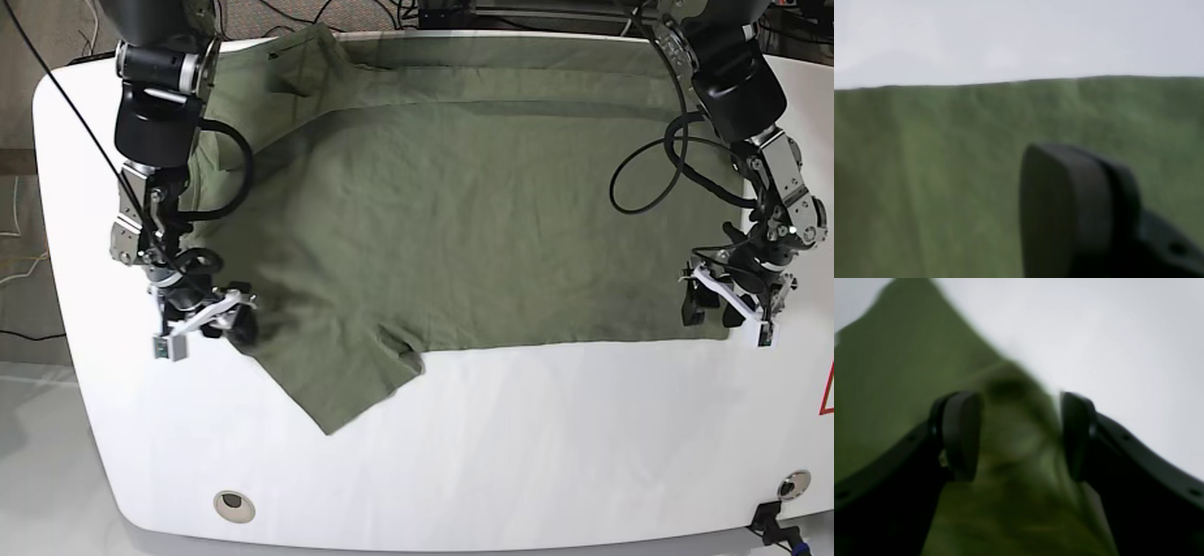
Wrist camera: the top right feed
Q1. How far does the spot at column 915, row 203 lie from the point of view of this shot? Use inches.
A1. Approx. 6.0 inches.

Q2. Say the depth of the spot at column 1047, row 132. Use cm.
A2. Approx. 17.6 centimeters.

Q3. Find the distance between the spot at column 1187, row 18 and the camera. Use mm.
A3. Approx. 209 millimeters.

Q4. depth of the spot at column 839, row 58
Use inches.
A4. Approx. 6.5 inches.

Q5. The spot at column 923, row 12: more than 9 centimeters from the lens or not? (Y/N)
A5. Y.

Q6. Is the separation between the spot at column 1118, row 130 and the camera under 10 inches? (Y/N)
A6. Y.

